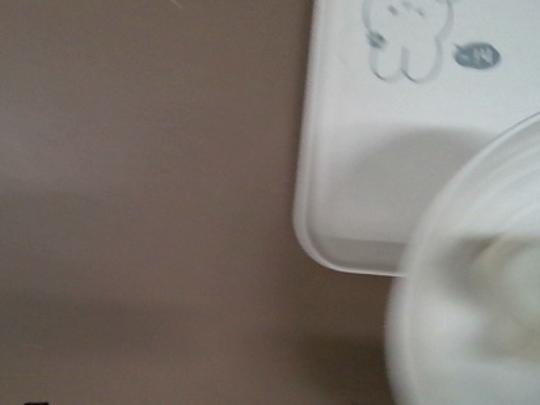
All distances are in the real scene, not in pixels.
distance point (431, 138) to point (4, 329)	305 mm.
point (4, 329) distance from lens	322 mm.
distance point (376, 154) to point (9, 71)	242 mm.
viewer distance to point (431, 138)	327 mm.
point (142, 30) to point (195, 11) straight line	36 mm.
distance camera to point (142, 30)	328 mm.
point (9, 71) distance from viewpoint	325 mm.
